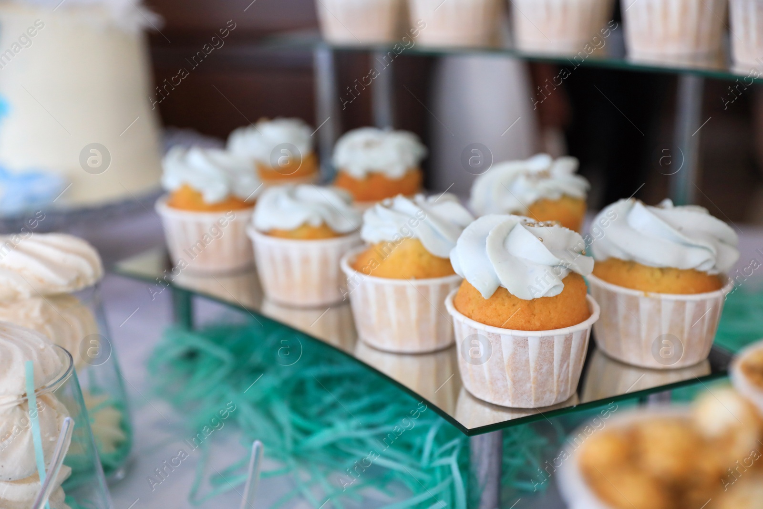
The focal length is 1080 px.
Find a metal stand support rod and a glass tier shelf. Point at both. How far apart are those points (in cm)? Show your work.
Metal stand support rod: pixel (326, 107), depth ≈ 75.7 cm
Glass tier shelf: pixel (417, 366), depth ≈ 53.5 cm
Gap in the image plane ≈ 16.9 cm
Depth gap = 75.7 − 53.5 = 22.2 cm
Distance = √(gap in the image plane² + depth gap²) = √(16.9² + 22.2²) = 27.9 cm
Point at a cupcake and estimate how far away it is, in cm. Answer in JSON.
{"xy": [520, 310], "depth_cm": 47.5}
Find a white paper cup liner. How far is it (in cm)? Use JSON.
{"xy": [520, 360], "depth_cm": 47.7}
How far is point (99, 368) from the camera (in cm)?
52.1
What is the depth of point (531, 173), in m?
0.607
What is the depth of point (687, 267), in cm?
50.0
